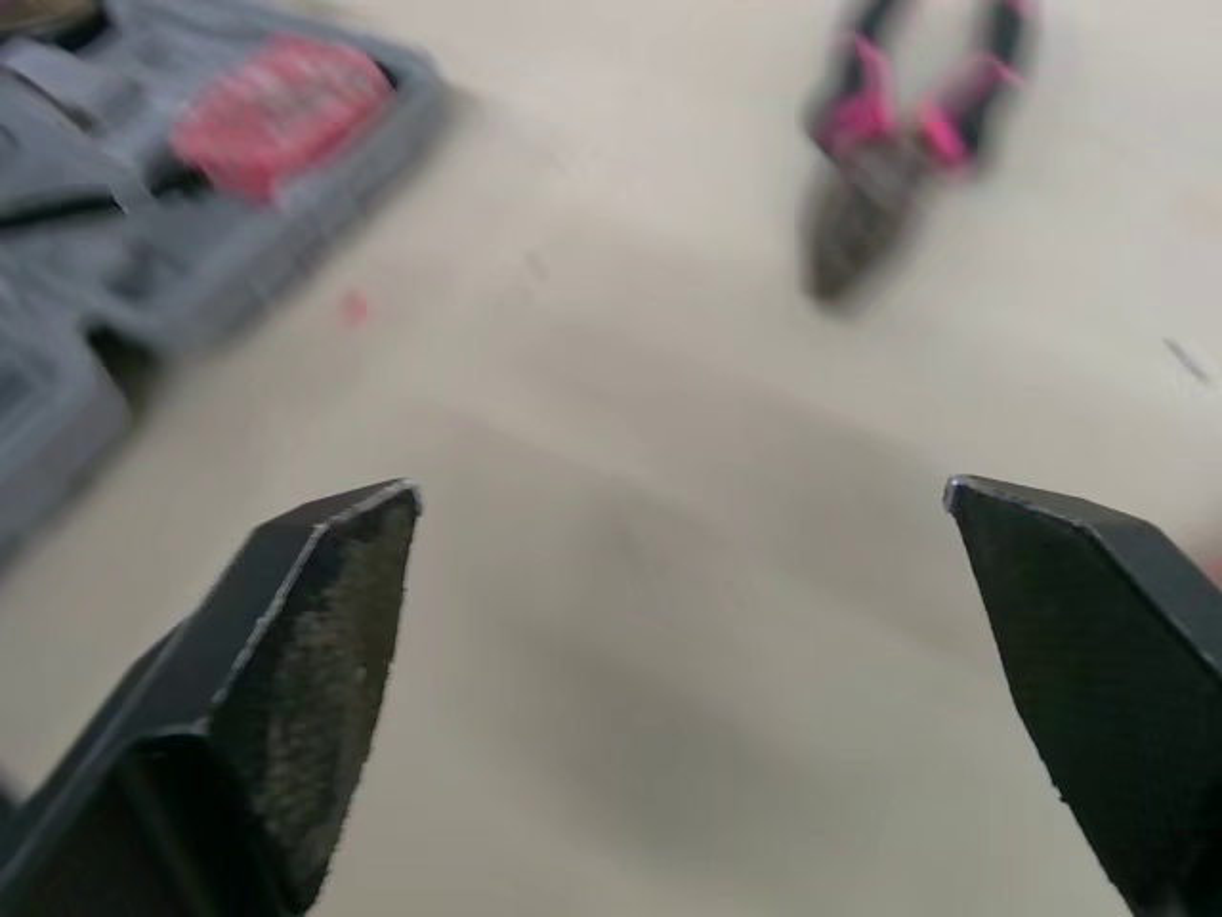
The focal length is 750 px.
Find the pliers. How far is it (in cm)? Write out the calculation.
Location: (884, 157)
Edges: (824, 96), (960, 169)
Size in pixels = √((960 − 824)² + (169 − 96)²) = 154 px
Real size ≈ 4.2 cm
Distance = focal length × real size / size in pixels = 750 × 4.2 / 154 = 20.5 cm
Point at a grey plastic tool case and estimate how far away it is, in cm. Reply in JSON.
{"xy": [172, 276], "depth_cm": 19.3}
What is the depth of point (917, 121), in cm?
20.2
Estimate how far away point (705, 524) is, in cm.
15.4
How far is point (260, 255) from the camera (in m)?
0.19
